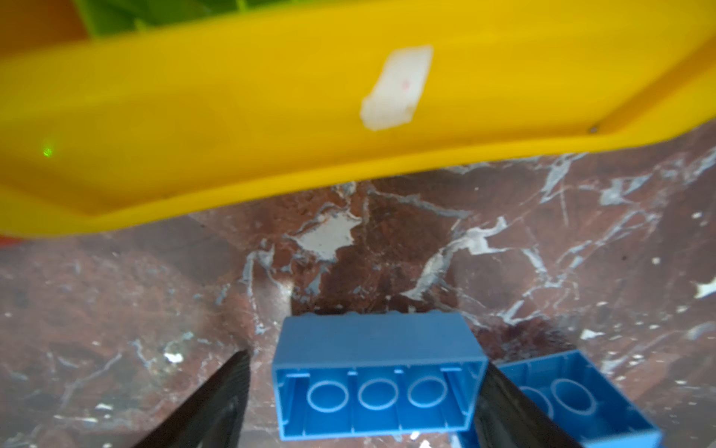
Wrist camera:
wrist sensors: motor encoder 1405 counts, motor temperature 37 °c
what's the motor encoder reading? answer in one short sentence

the motor encoder reads 1405 counts.

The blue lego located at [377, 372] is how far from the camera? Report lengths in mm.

Depth: 77mm.

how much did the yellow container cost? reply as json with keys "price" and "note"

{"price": null, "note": "can't tell the price from a photo"}

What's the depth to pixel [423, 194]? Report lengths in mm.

81mm from the camera.

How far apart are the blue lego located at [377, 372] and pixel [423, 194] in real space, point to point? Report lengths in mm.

It's about 54mm.

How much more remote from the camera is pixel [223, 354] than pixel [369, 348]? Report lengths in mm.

Pixel [223, 354] is farther by 22mm.

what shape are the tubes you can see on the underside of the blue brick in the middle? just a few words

round, like little rings

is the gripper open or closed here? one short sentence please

it's at least partly open, since its dark fingers are apart.

